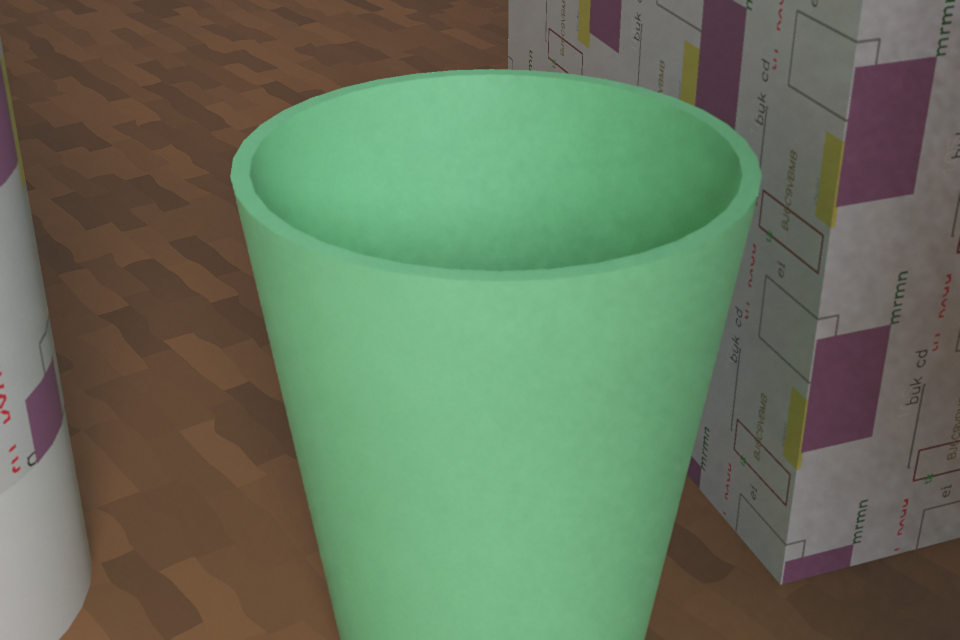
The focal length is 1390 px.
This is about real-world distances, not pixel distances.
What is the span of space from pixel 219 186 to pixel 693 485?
0.700ft

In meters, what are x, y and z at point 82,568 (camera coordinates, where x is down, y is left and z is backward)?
(0.050, 0.080, -0.281)

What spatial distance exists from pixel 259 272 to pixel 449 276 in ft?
0.130

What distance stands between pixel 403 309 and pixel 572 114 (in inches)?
3.17

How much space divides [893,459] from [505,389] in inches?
4.49

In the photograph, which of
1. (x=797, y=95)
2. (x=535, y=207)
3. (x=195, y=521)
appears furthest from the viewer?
(x=195, y=521)

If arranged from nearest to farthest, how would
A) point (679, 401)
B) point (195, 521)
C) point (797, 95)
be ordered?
point (679, 401), point (797, 95), point (195, 521)

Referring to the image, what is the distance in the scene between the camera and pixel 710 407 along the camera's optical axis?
0.302 metres

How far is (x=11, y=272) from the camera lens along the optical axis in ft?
0.786

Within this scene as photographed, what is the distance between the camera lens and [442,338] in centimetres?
19.6

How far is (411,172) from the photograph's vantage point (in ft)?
0.868

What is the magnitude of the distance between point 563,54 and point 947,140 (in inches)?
4.80

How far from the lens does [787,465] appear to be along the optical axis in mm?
275

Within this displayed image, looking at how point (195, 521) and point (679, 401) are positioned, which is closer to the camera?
point (679, 401)

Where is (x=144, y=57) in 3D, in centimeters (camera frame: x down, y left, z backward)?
(-10.8, 13.8, -57.2)

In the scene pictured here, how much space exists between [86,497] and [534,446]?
0.144m

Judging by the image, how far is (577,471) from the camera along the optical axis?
213mm

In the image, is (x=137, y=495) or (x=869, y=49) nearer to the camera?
(x=869, y=49)

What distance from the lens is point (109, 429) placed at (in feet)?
1.104

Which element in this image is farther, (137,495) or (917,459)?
(137,495)

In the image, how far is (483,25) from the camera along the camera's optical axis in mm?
610

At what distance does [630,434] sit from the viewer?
0.214 m

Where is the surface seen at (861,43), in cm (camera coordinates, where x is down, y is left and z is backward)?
(-4.6, -6.3, -22.9)
